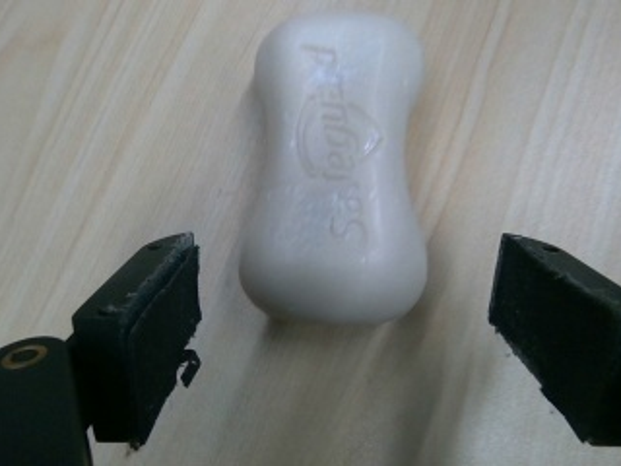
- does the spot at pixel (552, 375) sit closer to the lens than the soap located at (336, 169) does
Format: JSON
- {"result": true}
